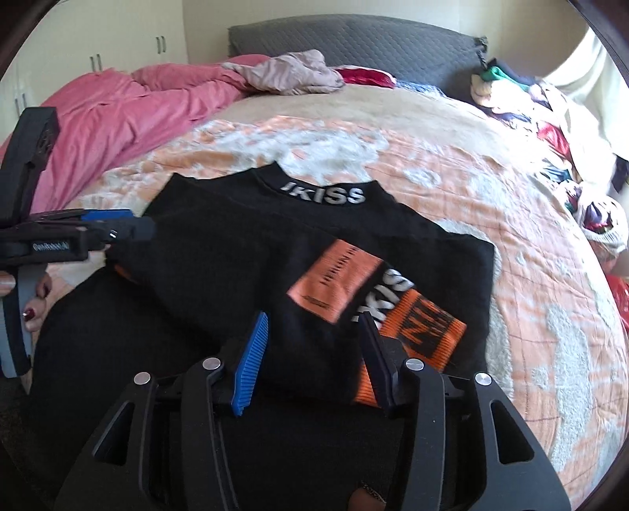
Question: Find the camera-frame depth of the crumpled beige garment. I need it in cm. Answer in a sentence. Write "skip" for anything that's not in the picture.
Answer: It's roughly 83.4 cm from the lens.

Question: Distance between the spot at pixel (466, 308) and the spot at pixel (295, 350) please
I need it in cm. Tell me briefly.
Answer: ~13.1 cm

